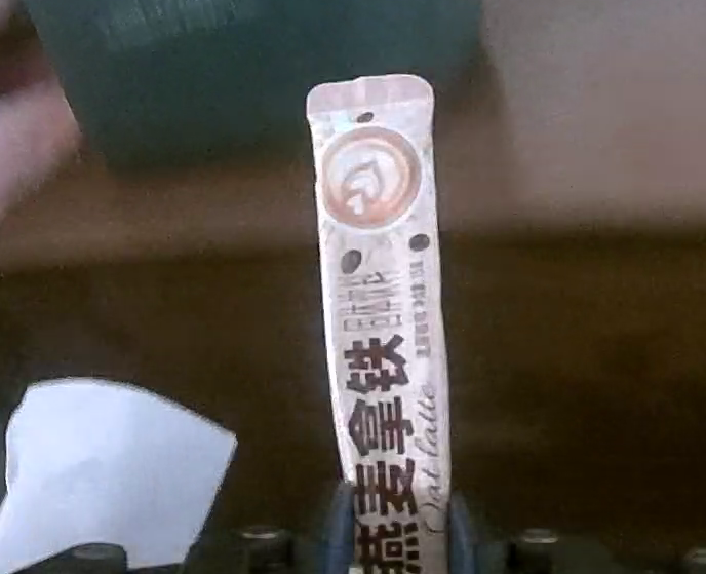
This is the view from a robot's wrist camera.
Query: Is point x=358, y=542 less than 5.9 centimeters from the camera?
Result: Nope
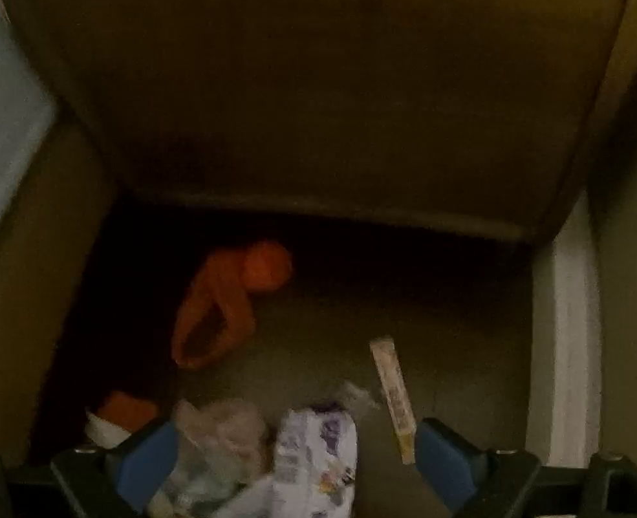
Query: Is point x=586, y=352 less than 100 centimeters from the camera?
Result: Yep
